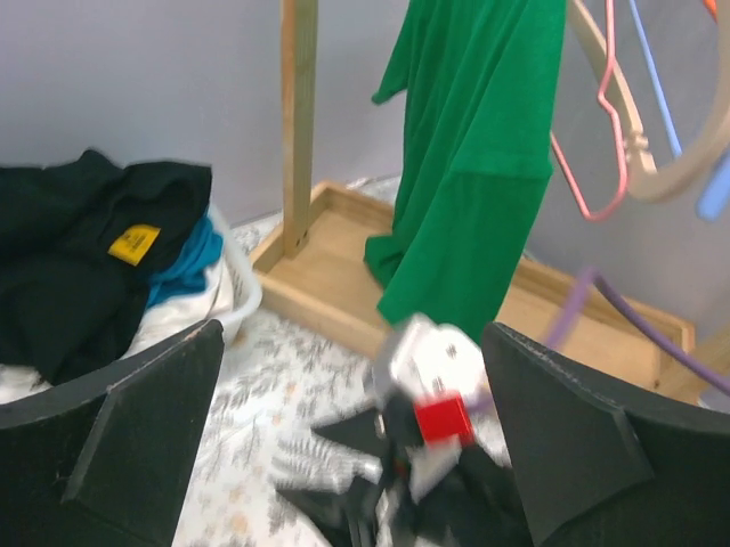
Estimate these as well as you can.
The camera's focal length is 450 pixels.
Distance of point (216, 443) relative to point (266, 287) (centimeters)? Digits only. 19.1
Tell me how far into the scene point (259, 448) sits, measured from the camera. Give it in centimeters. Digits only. 47.9
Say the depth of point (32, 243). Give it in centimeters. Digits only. 39.2
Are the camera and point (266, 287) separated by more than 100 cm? No
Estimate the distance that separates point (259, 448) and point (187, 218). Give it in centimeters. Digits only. 25.6
